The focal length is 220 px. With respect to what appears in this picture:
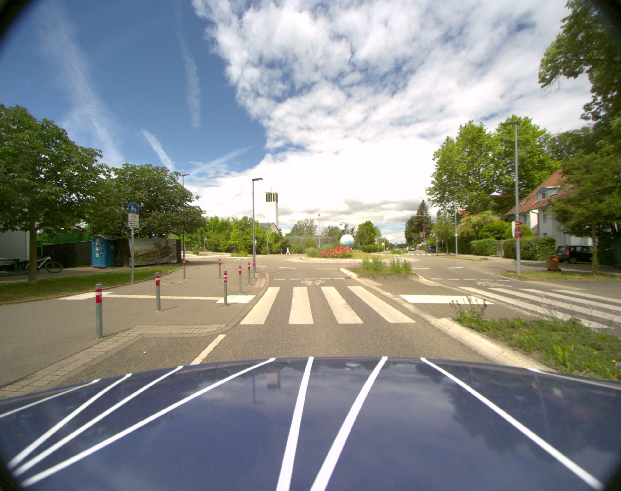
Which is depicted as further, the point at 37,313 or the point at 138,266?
the point at 138,266

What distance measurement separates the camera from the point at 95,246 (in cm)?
1508

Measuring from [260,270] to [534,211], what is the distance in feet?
115

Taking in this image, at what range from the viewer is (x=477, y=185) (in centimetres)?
3559

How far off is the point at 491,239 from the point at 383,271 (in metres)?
27.4

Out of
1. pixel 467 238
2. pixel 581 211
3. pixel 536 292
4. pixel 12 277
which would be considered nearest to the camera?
pixel 536 292

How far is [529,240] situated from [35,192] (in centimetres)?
3300

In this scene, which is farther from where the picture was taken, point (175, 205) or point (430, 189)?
point (430, 189)

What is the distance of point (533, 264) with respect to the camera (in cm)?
1800

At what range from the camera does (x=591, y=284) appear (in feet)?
29.5

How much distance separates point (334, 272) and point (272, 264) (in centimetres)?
848

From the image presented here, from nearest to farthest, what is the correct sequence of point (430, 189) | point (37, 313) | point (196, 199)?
point (37, 313)
point (196, 199)
point (430, 189)

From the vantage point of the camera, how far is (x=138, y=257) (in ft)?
49.0

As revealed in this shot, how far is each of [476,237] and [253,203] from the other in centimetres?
3702

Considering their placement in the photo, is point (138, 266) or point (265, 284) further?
point (138, 266)

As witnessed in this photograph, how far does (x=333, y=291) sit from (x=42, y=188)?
34.2 ft

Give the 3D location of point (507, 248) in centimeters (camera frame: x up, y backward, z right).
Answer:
(-3, -2421, 2177)

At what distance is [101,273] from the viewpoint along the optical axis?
13155mm

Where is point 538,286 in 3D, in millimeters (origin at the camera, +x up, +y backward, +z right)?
(-1564, -8771, 9133)

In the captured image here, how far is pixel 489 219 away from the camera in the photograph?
33096mm

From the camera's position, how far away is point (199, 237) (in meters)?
50.8

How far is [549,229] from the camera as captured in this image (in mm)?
24744

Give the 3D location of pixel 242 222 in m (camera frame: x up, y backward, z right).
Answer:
(6.60, -57.24, -18.28)
